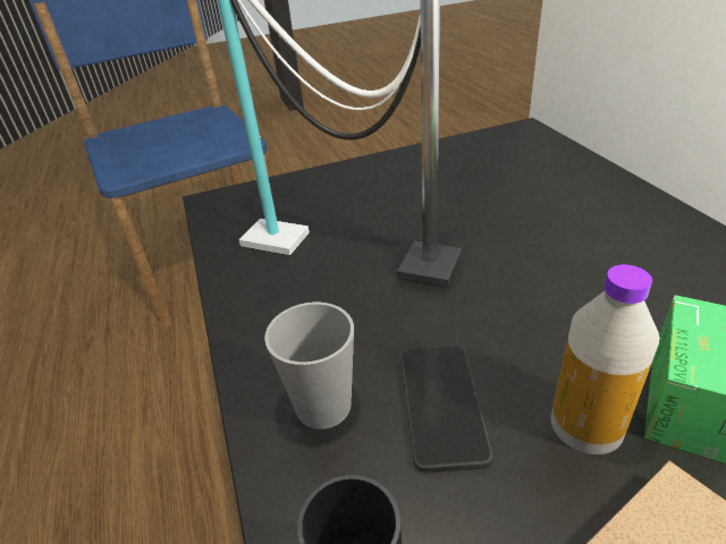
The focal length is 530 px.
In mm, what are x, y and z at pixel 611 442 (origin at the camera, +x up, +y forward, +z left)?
(-148, 461, -216)

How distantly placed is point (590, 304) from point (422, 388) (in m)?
0.189

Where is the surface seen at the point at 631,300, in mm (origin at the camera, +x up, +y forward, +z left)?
(-21, 384, -194)

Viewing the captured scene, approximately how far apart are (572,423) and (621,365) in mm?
87

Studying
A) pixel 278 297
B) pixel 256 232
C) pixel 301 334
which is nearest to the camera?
pixel 301 334

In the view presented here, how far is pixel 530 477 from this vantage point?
1.500 ft

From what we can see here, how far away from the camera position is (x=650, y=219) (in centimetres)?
75.6

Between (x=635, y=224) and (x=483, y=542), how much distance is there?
0.520 metres

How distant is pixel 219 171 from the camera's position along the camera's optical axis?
237.5 centimetres

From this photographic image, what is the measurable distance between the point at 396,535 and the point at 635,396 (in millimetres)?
227

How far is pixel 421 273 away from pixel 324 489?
346 millimetres

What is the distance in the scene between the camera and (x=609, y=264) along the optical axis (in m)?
0.681

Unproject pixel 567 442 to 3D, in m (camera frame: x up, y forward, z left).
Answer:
(-0.154, 0.478, -0.184)

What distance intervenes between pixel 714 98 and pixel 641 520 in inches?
22.62

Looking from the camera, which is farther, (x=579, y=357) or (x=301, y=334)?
(x=301, y=334)

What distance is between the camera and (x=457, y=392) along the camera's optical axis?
0.526 metres

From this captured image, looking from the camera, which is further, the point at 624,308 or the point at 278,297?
the point at 278,297

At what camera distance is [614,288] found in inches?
15.23

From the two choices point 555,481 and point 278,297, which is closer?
point 555,481

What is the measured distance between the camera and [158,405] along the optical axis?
4.362ft

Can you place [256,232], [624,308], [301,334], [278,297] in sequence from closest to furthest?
[624,308], [301,334], [278,297], [256,232]

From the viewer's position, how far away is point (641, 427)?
488 mm

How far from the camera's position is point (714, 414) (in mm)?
430
